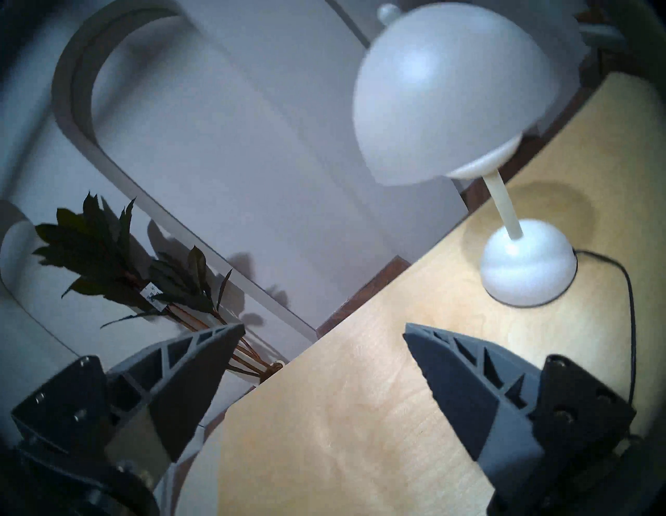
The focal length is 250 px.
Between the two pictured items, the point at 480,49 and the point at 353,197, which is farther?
the point at 353,197

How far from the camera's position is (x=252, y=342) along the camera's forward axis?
1.518 m

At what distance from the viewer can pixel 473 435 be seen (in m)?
0.065

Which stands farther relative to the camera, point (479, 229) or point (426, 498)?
point (479, 229)

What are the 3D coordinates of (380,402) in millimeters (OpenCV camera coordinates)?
(68, 191, 316)

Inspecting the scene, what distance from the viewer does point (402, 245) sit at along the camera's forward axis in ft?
5.286

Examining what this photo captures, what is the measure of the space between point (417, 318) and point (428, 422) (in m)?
0.143

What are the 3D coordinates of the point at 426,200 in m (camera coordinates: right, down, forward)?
(0.595, -0.337, 1.507)

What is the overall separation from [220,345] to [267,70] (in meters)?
1.356

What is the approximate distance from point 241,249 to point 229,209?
0.811ft

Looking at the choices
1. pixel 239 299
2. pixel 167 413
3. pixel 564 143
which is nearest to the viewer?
pixel 167 413

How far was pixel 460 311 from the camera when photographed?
0.325m

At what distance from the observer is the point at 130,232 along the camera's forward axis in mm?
1125

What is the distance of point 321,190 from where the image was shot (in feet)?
4.886

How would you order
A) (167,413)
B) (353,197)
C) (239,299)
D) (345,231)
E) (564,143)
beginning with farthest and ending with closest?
1. (345,231)
2. (353,197)
3. (239,299)
4. (564,143)
5. (167,413)

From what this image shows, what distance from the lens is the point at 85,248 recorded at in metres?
0.842

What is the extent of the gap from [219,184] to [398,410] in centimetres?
137.5

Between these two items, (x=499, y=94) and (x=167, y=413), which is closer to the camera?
(x=167, y=413)

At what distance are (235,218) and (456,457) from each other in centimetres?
143.5

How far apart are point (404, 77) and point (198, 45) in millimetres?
1521

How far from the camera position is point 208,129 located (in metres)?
1.235

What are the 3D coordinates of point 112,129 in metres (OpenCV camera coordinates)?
(-1.134, -0.666, 1.104)

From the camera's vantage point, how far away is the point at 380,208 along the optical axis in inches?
58.34
